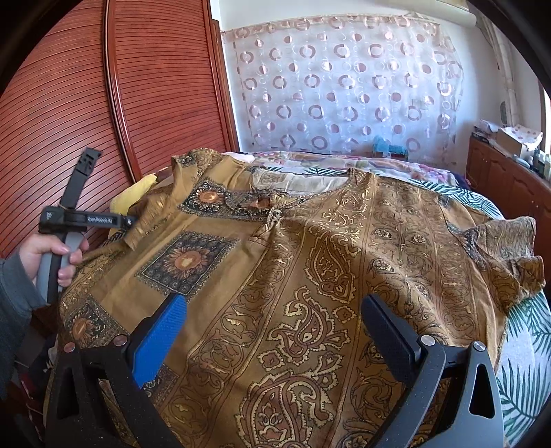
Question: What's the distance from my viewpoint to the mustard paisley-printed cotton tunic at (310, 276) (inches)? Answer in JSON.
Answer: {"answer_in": 7.5}

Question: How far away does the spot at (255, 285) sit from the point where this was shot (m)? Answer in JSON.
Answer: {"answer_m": 0.187}

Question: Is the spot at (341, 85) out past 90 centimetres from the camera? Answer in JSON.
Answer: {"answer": true}

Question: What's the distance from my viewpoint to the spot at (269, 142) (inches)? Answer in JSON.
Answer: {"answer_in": 82.1}

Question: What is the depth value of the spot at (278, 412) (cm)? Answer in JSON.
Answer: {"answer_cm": 9.5}

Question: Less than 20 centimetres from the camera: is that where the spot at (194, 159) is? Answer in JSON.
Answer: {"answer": false}

